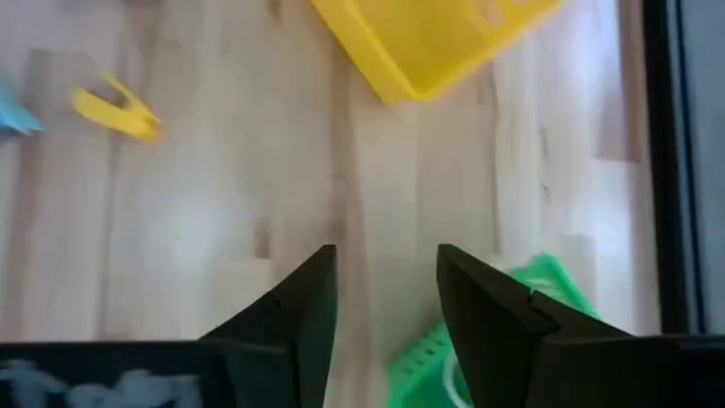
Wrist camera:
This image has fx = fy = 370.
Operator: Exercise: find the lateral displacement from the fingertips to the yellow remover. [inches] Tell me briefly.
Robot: Best guess: 5.3 in to the left.
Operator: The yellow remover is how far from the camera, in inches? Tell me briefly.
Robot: 7.3 in from the camera.
